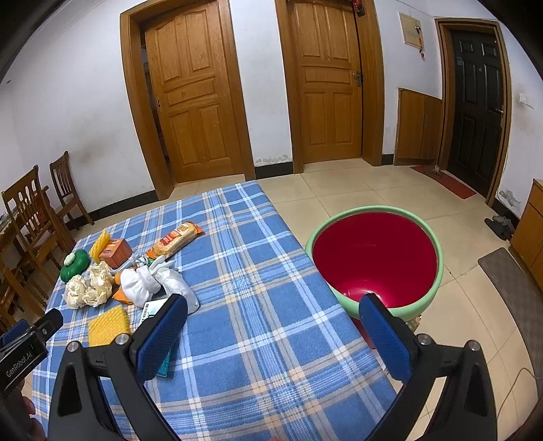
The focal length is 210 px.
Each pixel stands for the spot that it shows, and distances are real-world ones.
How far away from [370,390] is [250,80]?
1.836 meters

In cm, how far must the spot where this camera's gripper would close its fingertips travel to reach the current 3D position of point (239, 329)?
10.8

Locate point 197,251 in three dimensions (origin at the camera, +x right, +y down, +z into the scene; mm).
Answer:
(-121, 25, 321)

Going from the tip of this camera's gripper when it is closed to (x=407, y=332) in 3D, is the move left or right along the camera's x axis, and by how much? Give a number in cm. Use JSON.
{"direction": "right", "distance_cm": 5.5}

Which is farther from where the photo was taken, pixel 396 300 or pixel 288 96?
pixel 288 96

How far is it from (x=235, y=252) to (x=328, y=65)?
211.2 centimetres

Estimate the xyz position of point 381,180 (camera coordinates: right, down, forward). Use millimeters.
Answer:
(1001, -506, 1673)

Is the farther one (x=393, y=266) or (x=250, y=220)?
(x=393, y=266)

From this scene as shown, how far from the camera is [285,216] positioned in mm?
1374

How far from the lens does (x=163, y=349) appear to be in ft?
0.244

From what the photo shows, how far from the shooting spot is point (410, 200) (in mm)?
1381

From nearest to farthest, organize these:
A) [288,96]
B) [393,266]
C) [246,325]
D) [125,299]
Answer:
[246,325]
[125,299]
[393,266]
[288,96]

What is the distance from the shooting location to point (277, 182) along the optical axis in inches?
70.36

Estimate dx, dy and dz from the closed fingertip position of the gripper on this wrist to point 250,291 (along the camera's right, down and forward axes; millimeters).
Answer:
(-27, 32, 119)

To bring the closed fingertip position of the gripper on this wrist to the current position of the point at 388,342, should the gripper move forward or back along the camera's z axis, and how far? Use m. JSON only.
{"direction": "back", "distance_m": 0.059}

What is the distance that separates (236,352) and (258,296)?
0.073 m

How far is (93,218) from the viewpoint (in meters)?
1.763

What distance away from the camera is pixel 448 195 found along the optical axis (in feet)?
4.566

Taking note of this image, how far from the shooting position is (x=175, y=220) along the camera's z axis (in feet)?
1.343

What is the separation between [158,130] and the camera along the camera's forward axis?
174.9 cm

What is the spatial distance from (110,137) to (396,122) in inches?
111.38

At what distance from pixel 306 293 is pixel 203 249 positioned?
0.179 metres

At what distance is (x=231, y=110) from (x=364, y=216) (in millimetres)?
1708

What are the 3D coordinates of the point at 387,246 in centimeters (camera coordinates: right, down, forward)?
(25.5, 2.4, 41.2)

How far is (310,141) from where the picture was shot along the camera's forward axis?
1942 mm

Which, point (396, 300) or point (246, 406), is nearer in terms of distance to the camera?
point (246, 406)

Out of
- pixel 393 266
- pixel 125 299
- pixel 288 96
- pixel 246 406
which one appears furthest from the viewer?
pixel 288 96
